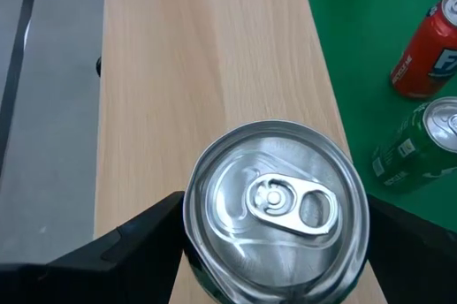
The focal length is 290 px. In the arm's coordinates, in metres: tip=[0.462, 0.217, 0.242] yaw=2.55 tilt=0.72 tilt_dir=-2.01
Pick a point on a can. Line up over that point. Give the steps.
Can: at (275, 206)
Where the gripper would land: (273, 205)
Error right in the image ≈ 0.003 m
Error up in the image ≈ -0.006 m
Image right, in the arm's axes = (cos(yaw), sin(yaw)) = (cos(2.55), sin(2.55)) = (-0.830, 0.558)
Image up, in the arm's axes = (-sin(yaw), cos(yaw)) = (-0.558, -0.830)
Move = error right * image right + error up * image up = 0.003 * (-0.830, 0.558) + (-0.006) * (-0.558, -0.830) = (0.001, 0.007) m
Target = tip + move = (0.462, 0.217) + (0.001, 0.007) = (0.463, 0.224) m
Length of the move = sqrt(0.001^2 + 0.007^2) = 0.007 m
Lined up before moving (within 0.02 m)? 0.007 < 0.02, so yes
